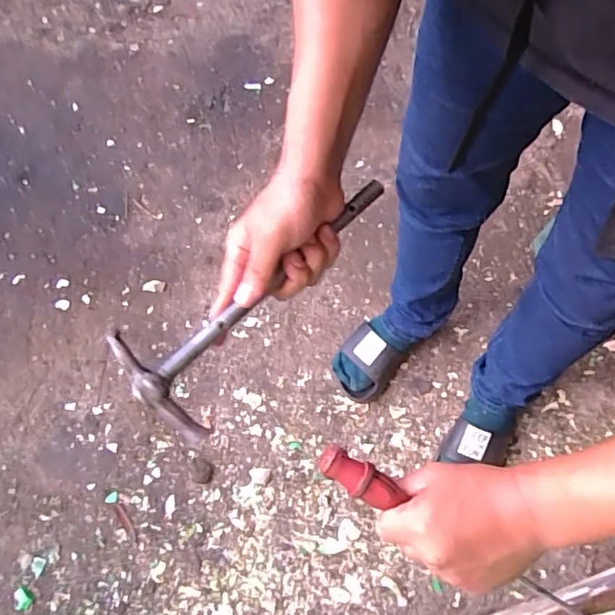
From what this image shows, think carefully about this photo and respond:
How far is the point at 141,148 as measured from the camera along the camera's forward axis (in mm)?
1332

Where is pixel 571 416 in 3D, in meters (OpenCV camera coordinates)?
(0.485, 0.200, 1.029)

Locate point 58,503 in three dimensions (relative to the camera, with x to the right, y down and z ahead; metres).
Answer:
(-0.461, 0.364, 1.040)

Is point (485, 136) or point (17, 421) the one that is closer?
point (485, 136)

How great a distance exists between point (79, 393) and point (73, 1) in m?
1.09

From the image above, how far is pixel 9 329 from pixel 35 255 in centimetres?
18.1

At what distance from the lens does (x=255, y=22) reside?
1.45 meters

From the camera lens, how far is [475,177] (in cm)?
65.6

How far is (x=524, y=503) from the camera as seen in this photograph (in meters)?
0.36

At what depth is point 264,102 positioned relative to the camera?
1358 millimetres

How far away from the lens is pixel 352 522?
1.00 metres

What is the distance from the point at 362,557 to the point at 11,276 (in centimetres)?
93.7

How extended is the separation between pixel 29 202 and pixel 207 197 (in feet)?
1.39

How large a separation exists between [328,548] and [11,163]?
3.743 ft

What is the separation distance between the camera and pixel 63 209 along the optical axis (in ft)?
4.26

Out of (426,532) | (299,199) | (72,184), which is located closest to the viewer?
(426,532)

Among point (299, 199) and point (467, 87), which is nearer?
point (299, 199)

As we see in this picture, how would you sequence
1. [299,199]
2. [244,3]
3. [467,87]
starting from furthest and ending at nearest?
[244,3], [467,87], [299,199]

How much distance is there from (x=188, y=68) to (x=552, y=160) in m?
0.90

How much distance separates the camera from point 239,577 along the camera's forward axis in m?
1.00

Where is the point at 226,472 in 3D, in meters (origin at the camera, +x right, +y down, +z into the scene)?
(-0.154, 0.311, 1.059)

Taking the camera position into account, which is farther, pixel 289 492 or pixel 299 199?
pixel 289 492

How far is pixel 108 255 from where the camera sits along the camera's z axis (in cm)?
124.2
